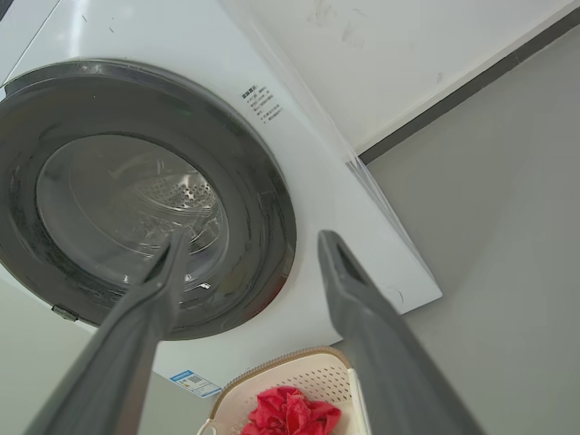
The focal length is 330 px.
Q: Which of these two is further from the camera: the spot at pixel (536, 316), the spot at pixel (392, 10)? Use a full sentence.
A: Out of the spot at pixel (536, 316) and the spot at pixel (392, 10), the one further from the camera is the spot at pixel (392, 10).
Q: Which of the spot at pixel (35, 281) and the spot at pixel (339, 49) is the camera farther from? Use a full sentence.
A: Of the spot at pixel (35, 281) and the spot at pixel (339, 49), the more distant from the viewpoint is the spot at pixel (339, 49).
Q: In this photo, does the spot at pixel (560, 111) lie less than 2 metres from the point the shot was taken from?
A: yep
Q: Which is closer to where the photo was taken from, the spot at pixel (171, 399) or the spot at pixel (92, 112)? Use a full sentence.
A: Between the spot at pixel (171, 399) and the spot at pixel (92, 112), the lens is nearest to the spot at pixel (92, 112).
